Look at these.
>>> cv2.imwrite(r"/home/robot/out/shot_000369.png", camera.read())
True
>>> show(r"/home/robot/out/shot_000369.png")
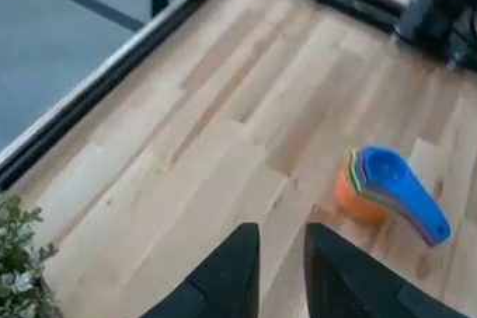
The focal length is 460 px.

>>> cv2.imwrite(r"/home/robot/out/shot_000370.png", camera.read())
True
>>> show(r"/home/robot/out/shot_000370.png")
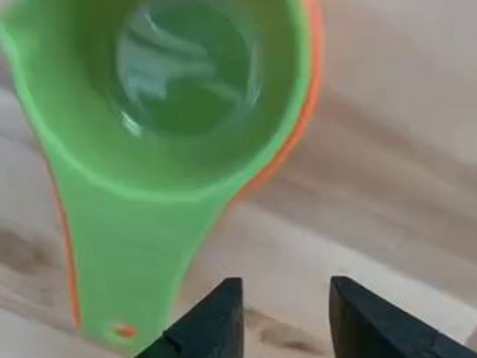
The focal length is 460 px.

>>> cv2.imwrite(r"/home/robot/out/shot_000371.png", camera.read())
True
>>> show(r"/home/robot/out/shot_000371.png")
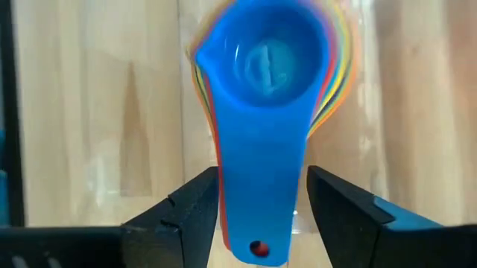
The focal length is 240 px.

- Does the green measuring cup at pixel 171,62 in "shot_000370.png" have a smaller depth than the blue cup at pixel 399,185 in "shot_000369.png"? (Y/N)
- Y.
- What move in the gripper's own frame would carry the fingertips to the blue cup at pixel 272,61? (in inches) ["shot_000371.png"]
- Right: 0.1 inches, up: 1.9 inches, forward: 0.4 inches.
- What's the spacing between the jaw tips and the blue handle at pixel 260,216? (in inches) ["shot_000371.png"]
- 0.7 inches.
